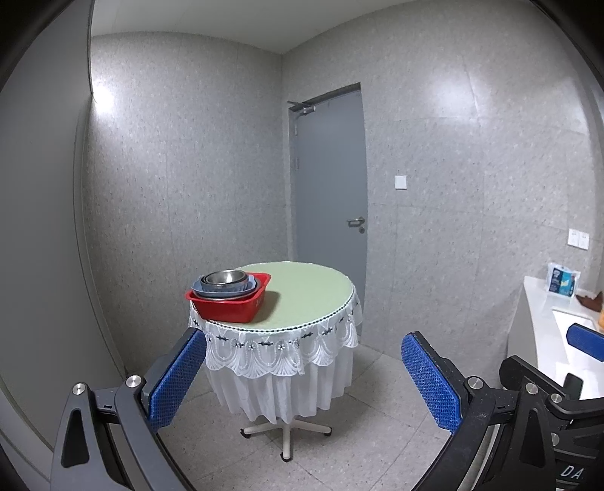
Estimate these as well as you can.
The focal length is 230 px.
red plastic basin position in the image = <230, 304>
